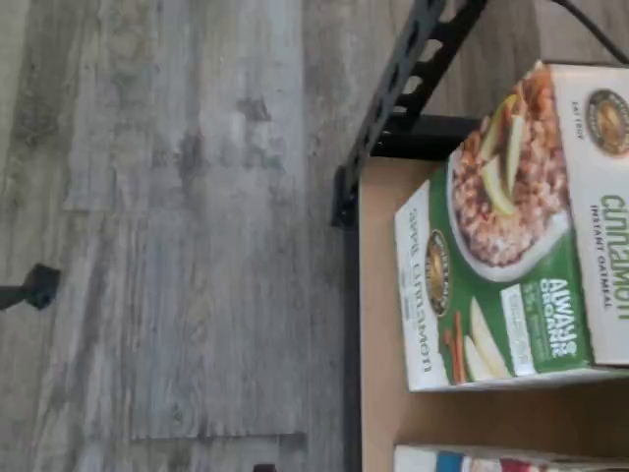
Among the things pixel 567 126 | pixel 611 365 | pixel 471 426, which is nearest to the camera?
pixel 611 365

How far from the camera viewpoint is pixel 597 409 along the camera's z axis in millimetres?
416

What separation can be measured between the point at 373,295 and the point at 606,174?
0.689 ft

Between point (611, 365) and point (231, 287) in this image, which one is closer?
point (611, 365)

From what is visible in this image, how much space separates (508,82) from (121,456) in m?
0.474

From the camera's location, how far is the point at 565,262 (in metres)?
0.222

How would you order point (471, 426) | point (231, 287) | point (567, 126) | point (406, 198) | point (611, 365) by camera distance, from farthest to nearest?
1. point (231, 287)
2. point (406, 198)
3. point (471, 426)
4. point (567, 126)
5. point (611, 365)

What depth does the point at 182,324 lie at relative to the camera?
0.471 m

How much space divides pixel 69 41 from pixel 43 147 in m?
0.104

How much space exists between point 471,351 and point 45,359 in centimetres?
32.4

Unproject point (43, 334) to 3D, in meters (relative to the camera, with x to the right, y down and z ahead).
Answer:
(-0.213, 0.067, 0.455)

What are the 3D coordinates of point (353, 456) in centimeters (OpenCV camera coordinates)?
(2.2, 15.2, 43.1)

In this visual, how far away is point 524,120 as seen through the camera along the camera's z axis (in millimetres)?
252

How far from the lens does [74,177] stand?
49.6 cm

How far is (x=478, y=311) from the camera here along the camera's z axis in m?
0.288

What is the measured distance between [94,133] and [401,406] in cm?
33.9

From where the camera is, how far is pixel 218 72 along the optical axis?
0.541 metres

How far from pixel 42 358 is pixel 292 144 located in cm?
26.7

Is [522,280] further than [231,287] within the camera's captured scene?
No

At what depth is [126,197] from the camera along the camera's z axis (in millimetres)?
496

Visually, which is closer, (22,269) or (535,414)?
(535,414)

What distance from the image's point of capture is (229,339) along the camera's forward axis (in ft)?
1.550

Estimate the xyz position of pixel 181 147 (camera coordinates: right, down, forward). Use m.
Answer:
(-0.123, -0.086, 0.515)
